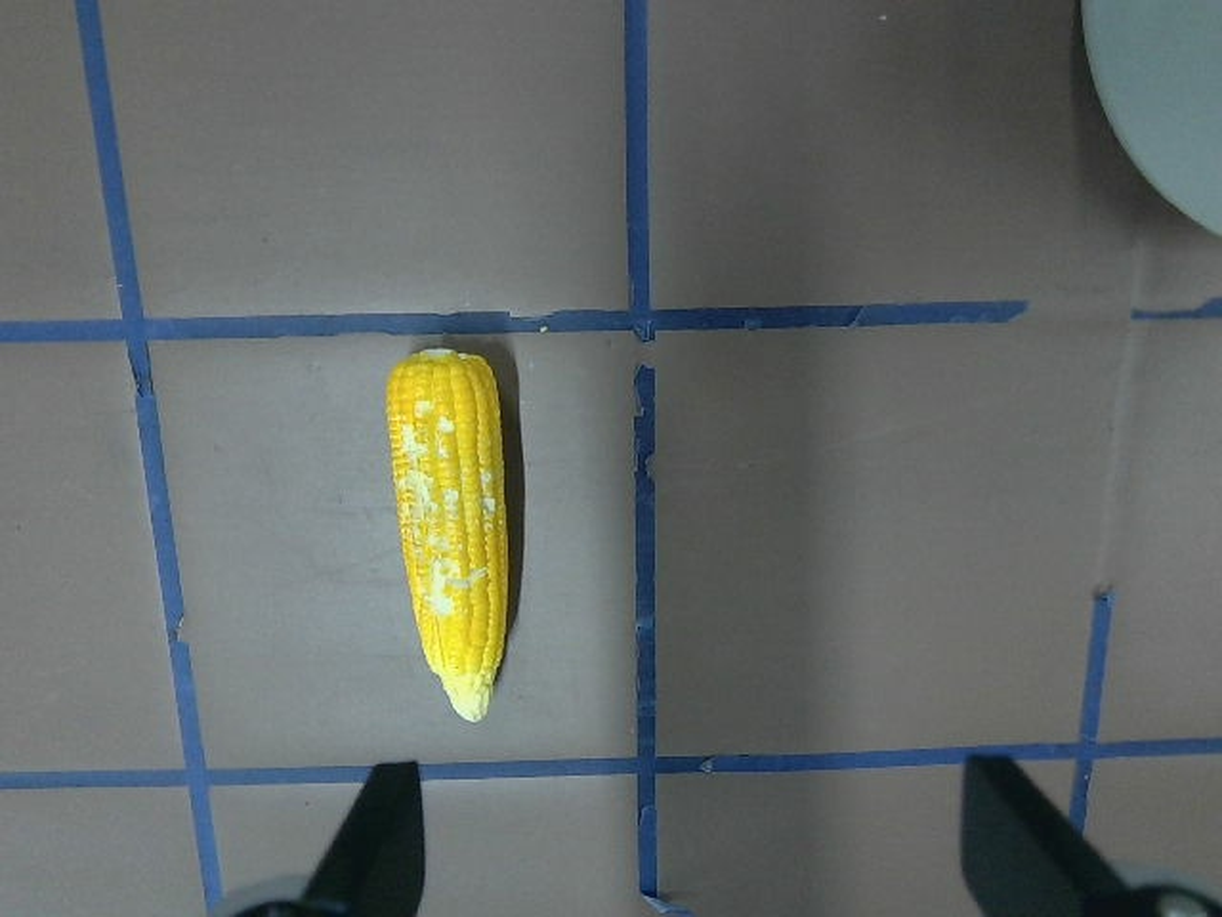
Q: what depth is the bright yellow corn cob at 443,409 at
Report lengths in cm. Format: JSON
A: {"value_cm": 38.0}
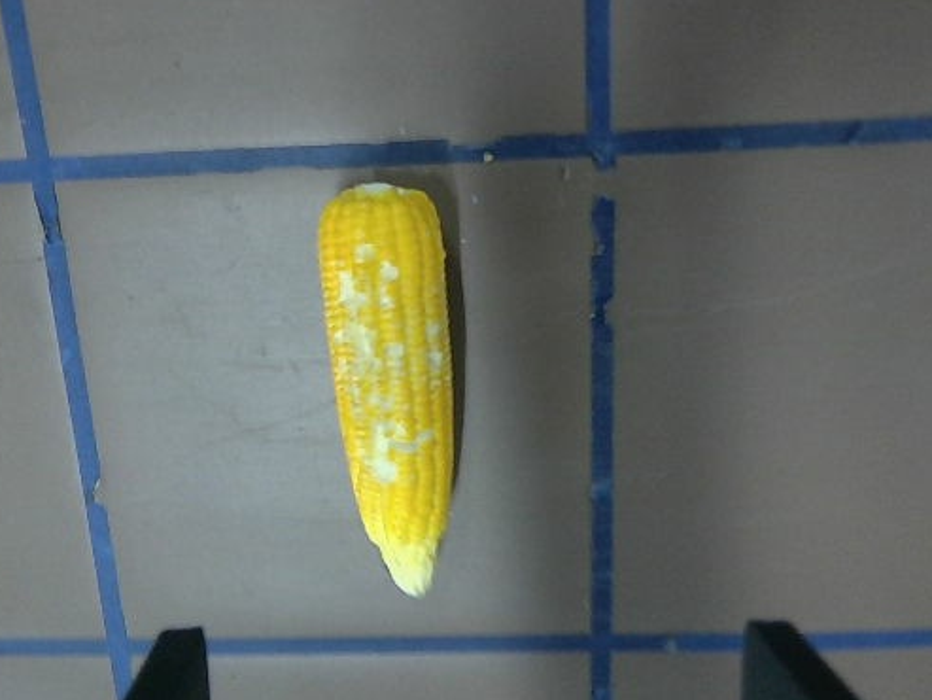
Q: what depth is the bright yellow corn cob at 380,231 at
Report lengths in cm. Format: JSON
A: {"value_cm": 33.0}
